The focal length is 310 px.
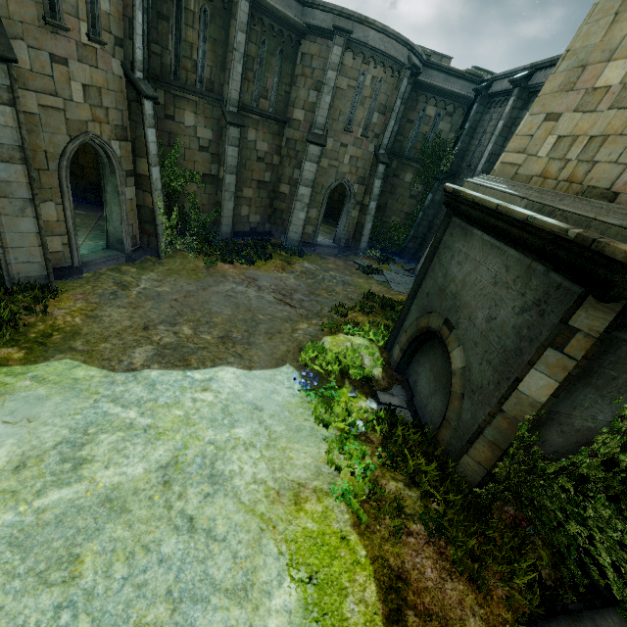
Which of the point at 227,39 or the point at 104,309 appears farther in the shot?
the point at 227,39

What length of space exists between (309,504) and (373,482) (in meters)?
1.21

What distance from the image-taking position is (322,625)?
12.6ft

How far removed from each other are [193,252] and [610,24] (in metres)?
12.8

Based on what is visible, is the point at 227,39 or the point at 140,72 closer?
the point at 140,72

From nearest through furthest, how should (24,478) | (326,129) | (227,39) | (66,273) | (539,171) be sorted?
1. (24,478)
2. (539,171)
3. (66,273)
4. (227,39)
5. (326,129)

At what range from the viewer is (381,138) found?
666 inches

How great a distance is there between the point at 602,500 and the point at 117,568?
7232mm

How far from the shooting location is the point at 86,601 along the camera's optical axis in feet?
11.5

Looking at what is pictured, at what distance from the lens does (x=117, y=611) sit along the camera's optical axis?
11.4ft

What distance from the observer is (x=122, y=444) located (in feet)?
16.8

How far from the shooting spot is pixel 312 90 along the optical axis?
15.0 metres

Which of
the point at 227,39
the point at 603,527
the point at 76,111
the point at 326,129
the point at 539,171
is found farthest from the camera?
the point at 326,129

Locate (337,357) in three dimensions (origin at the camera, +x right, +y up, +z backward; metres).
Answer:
(0.67, -1.22, -8.79)

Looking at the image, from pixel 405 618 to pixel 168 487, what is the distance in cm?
369

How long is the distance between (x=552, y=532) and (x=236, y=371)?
6564 millimetres

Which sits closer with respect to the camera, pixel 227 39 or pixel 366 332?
pixel 366 332

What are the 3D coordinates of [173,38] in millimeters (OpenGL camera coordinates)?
(-4891, 9628, -10984)

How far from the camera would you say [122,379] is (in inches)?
264

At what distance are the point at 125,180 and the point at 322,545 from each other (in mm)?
11747

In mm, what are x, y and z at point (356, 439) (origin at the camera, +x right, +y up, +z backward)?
(894, -2642, -6578)

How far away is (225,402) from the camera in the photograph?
6.47 meters

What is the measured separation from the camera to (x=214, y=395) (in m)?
6.57
